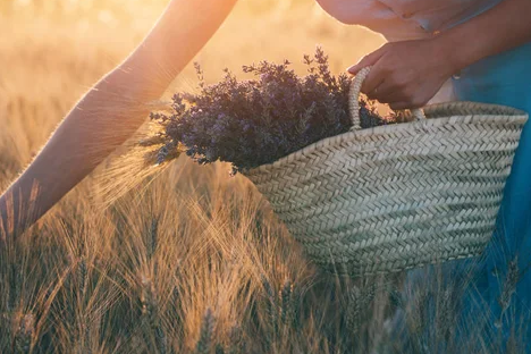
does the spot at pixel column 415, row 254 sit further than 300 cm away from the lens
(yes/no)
no
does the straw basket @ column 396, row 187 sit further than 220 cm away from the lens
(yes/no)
no
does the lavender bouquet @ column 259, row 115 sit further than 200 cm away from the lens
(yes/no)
no
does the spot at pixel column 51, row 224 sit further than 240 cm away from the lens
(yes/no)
no
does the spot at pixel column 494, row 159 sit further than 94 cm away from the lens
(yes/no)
yes
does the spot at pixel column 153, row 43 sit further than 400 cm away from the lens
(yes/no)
no
